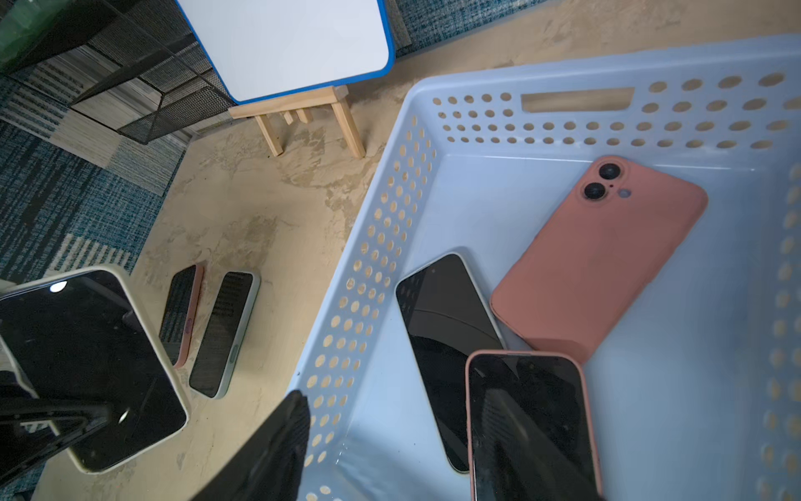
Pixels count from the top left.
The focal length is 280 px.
I wonder which is closer to the gripper fingertips, the pink-edged phone at (532, 458) or the pink phone at (610, 237).
(A) the pink-edged phone
(B) the pink phone
(A)

